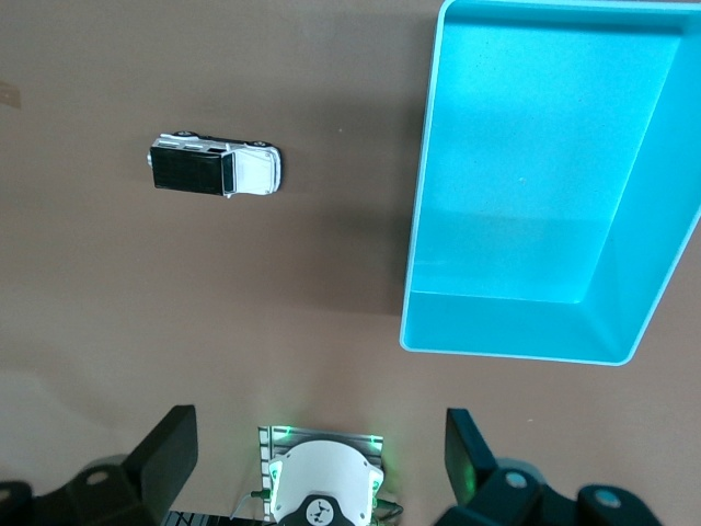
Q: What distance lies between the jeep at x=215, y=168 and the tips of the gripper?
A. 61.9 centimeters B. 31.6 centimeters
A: B
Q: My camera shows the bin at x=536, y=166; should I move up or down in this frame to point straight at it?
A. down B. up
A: B
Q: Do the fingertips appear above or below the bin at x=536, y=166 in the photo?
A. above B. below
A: B
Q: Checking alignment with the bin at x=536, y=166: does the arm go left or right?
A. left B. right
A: B
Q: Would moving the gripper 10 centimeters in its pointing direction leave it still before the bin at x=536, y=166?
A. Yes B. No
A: A
